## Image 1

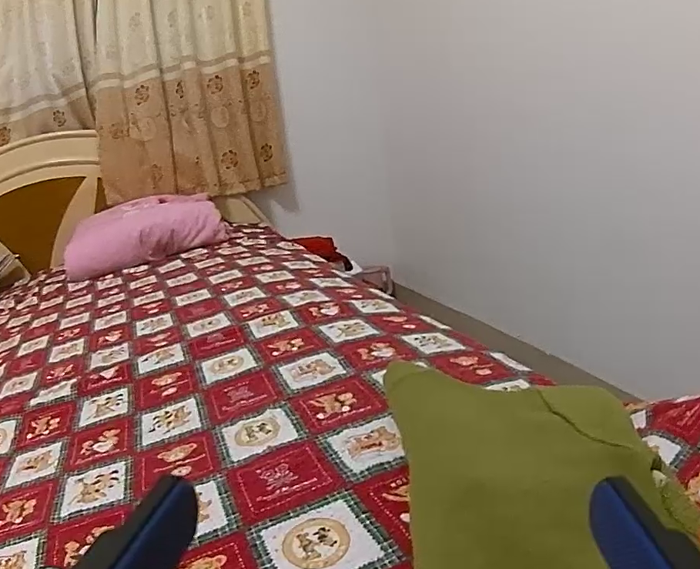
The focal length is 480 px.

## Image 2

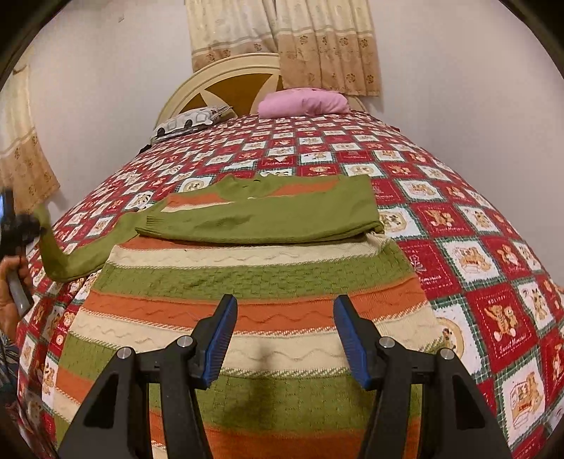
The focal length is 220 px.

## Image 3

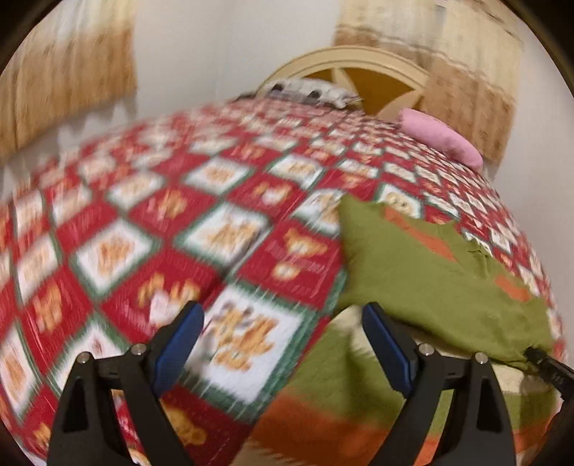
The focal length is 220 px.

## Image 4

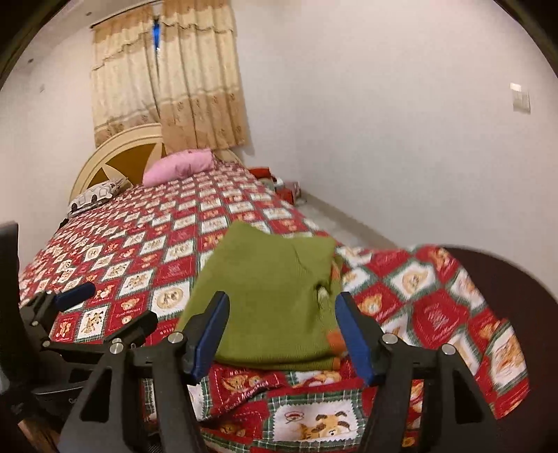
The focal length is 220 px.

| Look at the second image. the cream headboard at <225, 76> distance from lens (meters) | 1.30 |
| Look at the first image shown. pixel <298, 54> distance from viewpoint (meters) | 1.99 |
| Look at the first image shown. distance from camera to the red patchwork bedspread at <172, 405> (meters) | 0.56 |
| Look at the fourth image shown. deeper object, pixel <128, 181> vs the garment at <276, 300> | pixel <128, 181> |
